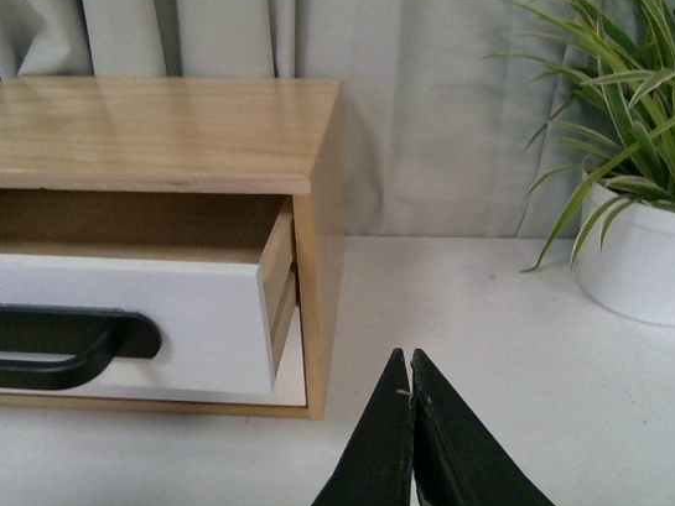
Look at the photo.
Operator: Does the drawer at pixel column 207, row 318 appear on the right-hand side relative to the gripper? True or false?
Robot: false
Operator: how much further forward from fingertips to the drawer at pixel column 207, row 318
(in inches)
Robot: about 4.4 in
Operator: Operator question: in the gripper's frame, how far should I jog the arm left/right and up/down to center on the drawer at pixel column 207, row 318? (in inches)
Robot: 3.1 in to the left / 3.0 in down
